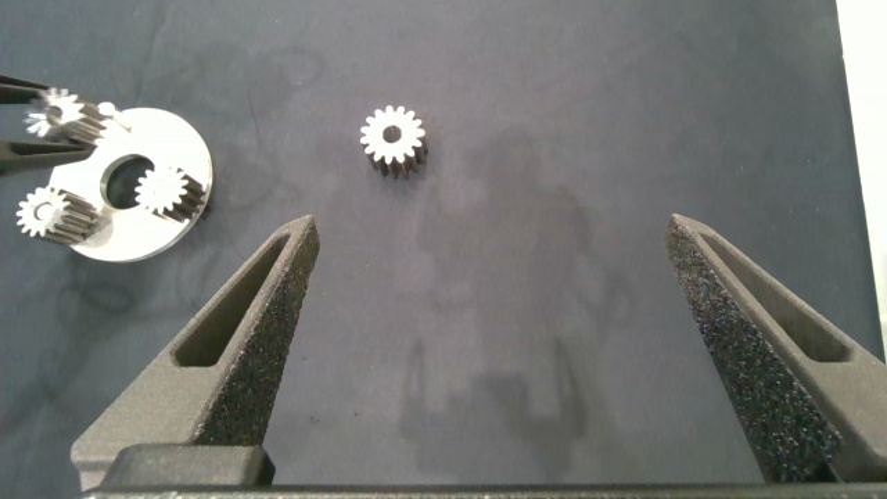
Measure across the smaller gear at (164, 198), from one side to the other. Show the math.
Real size: about 3.8 cm
Edge pixels: (154, 214), (183, 173)
Apparent size = sqrt((183 - 154)^2 + (214 - 173)^2) = 50 px
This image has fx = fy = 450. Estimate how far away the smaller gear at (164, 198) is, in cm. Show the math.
Distance from the camera = focal length * real size / apparent size = 450 * 3.8 / 50 = 34.2 cm
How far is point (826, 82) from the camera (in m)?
0.381
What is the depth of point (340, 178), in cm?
38.2
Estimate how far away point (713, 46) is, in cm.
39.5
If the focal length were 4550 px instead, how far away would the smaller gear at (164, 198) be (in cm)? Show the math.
Distance from the camera = focal length * real size / apparent size = 4550 * 3.8 / 50 = 345.8 cm
